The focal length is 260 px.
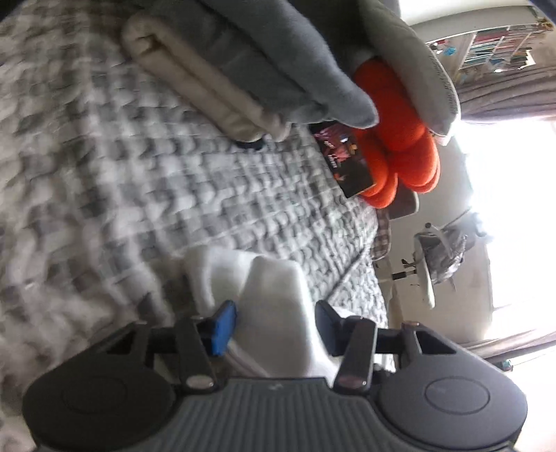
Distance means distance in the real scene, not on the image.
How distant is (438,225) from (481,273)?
68.6cm

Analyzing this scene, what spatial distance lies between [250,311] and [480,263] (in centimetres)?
259.7

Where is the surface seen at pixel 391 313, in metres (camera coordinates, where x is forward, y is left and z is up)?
(2.292, -1.133, -0.661)

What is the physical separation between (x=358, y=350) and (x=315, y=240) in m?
0.27

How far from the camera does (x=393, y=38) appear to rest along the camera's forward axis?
1.197 ft

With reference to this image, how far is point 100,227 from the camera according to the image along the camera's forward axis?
0.385 ft

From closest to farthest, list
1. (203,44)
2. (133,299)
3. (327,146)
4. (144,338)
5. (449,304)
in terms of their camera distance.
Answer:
(144,338) → (133,299) → (203,44) → (327,146) → (449,304)

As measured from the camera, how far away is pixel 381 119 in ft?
1.50

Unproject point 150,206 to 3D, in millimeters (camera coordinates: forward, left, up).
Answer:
(155, 81, 26)

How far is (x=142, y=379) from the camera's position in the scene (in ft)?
0.18

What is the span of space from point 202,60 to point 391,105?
42.2cm

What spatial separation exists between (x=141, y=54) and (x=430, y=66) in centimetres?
50.1

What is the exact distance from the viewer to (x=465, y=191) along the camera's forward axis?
179.9 centimetres

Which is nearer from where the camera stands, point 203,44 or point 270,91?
point 203,44

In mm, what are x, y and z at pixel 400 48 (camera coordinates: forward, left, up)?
(369, -255, 400)

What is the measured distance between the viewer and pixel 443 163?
1827 millimetres

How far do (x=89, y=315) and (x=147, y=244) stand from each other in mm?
58

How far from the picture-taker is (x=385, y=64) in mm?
439

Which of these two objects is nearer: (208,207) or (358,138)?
(208,207)

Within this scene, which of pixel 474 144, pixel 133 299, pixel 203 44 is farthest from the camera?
pixel 474 144

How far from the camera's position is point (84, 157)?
0.12m

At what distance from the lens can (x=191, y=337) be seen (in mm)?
82

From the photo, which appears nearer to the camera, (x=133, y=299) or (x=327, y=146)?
(x=133, y=299)
